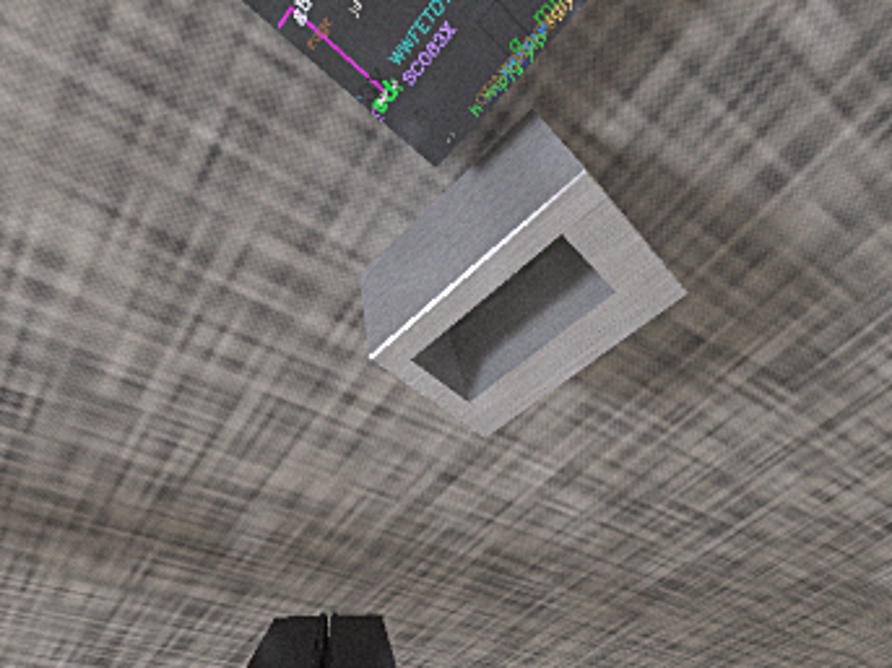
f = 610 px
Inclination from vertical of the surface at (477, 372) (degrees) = 0 degrees
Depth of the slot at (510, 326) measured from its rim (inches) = 1.3 inches
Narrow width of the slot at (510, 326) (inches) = 0.9 inches
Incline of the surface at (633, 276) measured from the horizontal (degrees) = 0 degrees
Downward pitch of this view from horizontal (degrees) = 52 degrees
